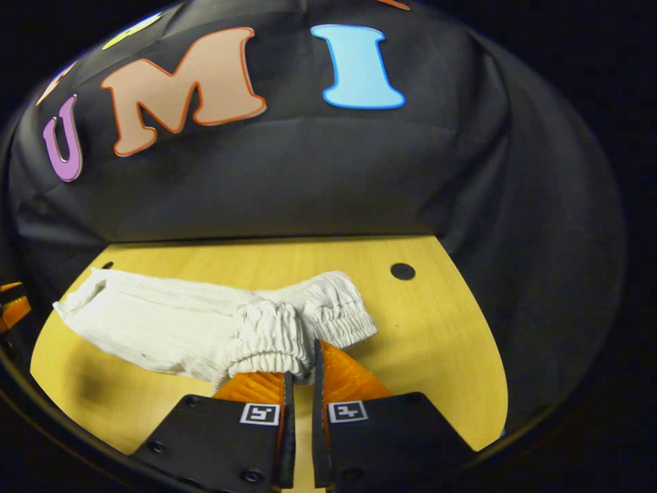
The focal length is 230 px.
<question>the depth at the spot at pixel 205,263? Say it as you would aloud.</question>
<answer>Four hundred forty-eight millimetres</answer>
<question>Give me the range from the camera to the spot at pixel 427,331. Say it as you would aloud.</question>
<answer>Three hundred eighteen millimetres</answer>
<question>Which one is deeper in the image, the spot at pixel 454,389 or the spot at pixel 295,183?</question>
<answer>The spot at pixel 295,183</answer>
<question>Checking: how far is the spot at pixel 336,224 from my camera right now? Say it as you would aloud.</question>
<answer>Four hundred seventy millimetres</answer>
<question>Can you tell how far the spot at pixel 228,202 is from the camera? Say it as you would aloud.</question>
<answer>Four hundred seven millimetres</answer>
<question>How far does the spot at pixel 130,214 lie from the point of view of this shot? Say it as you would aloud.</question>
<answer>Three hundred eighty-nine millimetres</answer>
